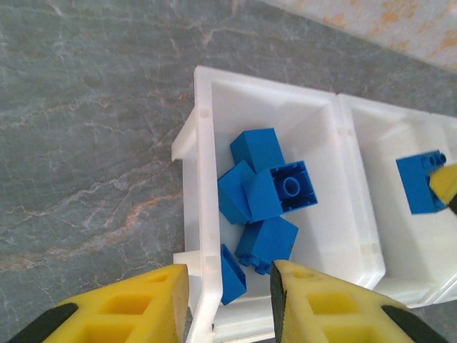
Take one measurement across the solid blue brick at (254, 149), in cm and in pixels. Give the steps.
Physical size: about 4.1 cm
Edges: (233, 156), (278, 143)
Size in the image = sqrt((278 - 233)^2 + (156 - 143)^2) = 47 px
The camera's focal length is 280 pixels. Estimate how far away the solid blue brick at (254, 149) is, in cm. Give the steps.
Distance from the camera = focal length * physical size / size in the image = 280 * 4.1 / 47 = 24.4 cm
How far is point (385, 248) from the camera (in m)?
0.303
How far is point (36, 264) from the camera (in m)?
0.183
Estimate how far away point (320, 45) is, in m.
0.369
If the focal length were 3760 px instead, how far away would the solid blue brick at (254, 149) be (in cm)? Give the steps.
Distance from the camera = focal length * physical size / size in the image = 3760 * 4.1 / 47 = 328.0 cm
